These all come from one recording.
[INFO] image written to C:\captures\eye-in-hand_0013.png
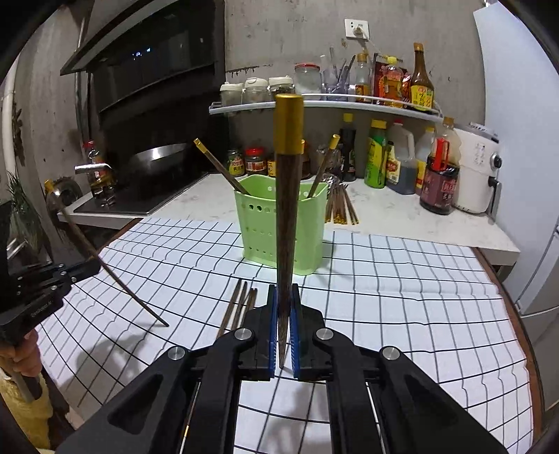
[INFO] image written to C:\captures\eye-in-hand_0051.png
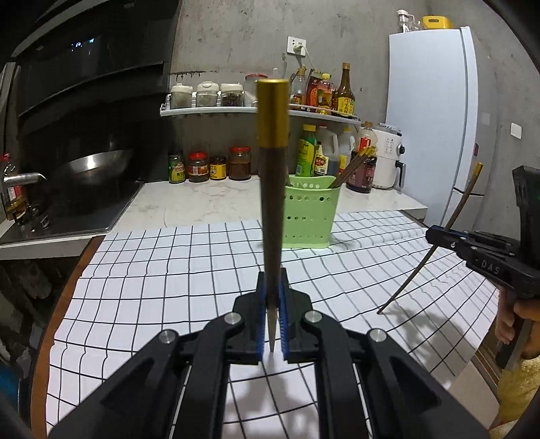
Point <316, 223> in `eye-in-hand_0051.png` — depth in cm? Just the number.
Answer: 39.7
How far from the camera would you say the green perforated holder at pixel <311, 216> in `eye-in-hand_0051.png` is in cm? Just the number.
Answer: 38.9
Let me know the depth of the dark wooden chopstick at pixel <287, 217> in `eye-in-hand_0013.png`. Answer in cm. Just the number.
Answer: 6.7
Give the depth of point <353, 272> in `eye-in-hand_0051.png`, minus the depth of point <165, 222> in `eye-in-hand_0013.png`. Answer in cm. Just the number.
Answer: -17.2
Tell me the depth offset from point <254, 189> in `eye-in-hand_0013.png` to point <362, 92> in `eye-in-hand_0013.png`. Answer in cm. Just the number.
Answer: 15.8
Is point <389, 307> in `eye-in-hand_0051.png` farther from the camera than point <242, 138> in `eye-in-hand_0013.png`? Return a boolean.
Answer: False
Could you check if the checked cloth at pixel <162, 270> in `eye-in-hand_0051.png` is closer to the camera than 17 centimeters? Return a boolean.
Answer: False
